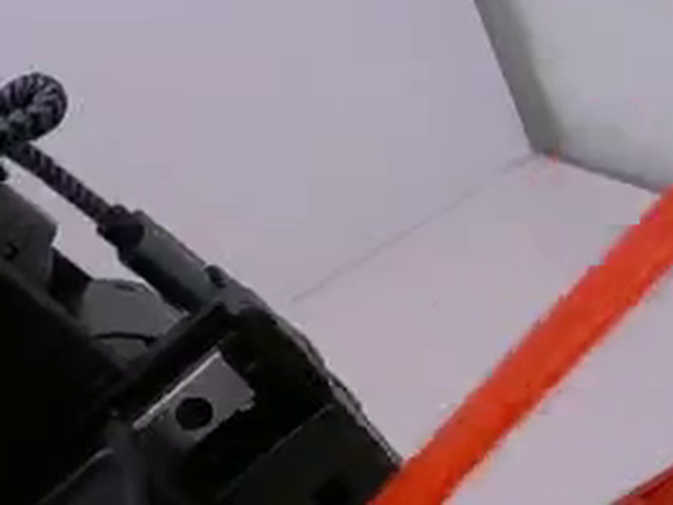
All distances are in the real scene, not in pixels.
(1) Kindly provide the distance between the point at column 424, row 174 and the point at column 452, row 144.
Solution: 0.036m
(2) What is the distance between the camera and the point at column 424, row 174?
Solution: 0.921m
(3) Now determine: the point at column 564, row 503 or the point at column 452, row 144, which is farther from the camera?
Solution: the point at column 452, row 144
